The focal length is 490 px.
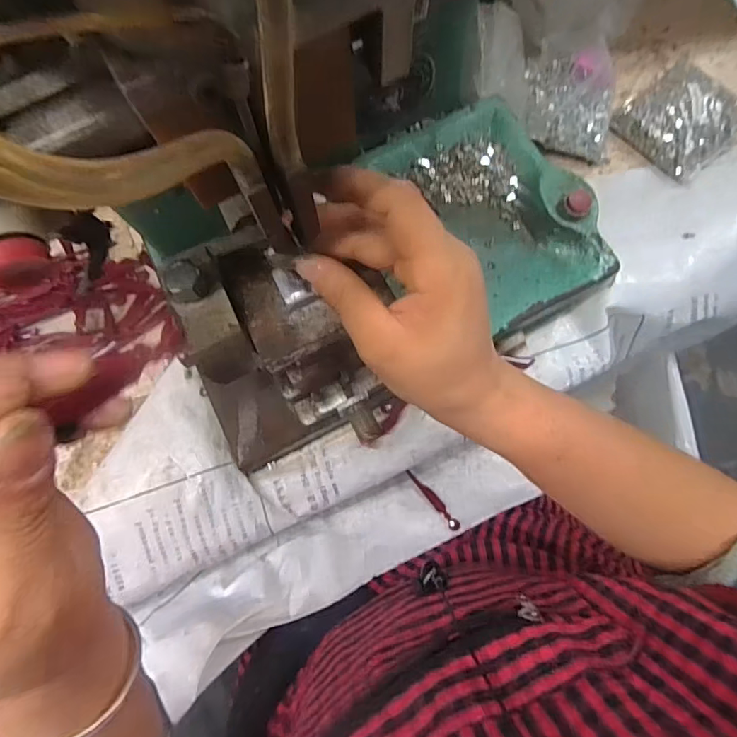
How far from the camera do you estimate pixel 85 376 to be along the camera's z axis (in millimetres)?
136

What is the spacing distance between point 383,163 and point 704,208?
0.299 m

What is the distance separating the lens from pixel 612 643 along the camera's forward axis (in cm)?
25.7

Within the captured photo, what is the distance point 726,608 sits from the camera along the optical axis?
246 mm

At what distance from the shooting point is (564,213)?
0.391 metres

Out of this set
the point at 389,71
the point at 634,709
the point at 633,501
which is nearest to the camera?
the point at 389,71

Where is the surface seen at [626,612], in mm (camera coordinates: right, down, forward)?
(138, 128, 274)

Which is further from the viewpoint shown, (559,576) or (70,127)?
(559,576)

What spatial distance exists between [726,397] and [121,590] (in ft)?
4.491

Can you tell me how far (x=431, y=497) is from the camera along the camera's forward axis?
506 mm

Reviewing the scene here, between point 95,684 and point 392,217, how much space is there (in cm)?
22.0

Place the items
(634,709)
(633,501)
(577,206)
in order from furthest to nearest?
(577,206), (633,501), (634,709)

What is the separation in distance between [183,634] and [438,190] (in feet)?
1.443

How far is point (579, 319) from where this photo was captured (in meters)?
0.446

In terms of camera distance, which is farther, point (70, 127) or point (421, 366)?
point (421, 366)

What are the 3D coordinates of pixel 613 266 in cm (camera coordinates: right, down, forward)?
(19.7, -8.4, 38.4)

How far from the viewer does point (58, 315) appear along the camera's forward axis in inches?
17.66

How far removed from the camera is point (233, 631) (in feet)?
1.386

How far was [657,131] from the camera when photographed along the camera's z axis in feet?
1.503

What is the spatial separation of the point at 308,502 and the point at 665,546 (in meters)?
0.257

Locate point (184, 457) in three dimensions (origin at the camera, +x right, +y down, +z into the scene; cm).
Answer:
(-15.2, 7.2, 41.0)

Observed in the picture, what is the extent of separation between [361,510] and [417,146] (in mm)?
350
